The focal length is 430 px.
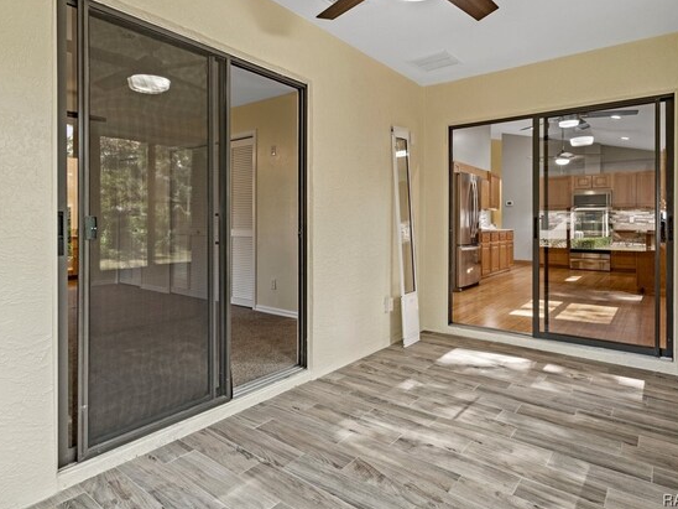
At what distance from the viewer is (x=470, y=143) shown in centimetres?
773

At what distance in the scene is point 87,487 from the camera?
2046 mm

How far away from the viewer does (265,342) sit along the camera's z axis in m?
4.27

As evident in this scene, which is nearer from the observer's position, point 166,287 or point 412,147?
point 166,287

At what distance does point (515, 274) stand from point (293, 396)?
23.6ft

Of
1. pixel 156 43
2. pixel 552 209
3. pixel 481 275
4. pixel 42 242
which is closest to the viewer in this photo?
pixel 42 242

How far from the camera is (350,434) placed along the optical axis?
8.15ft

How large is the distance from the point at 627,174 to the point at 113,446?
169 inches

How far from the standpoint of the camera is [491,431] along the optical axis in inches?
97.2

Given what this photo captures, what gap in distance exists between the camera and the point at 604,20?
3083 mm

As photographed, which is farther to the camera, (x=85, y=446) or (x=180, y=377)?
(x=180, y=377)

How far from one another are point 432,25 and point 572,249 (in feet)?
7.94

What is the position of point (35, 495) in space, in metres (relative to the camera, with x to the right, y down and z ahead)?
(-1.33, 1.06, 1.94)

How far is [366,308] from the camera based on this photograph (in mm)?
3939

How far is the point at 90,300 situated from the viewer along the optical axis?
2.13 meters

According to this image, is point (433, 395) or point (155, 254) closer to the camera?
point (155, 254)

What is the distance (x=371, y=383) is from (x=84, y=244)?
215 cm

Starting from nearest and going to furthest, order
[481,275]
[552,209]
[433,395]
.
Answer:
1. [433,395]
2. [552,209]
3. [481,275]

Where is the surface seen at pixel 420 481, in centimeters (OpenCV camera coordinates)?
(39, 108, 201)

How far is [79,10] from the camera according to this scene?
2056mm

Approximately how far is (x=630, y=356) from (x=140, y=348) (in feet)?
12.4

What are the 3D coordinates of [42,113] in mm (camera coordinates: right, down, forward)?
(-1297, -619, 1927)

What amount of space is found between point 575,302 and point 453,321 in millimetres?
1307
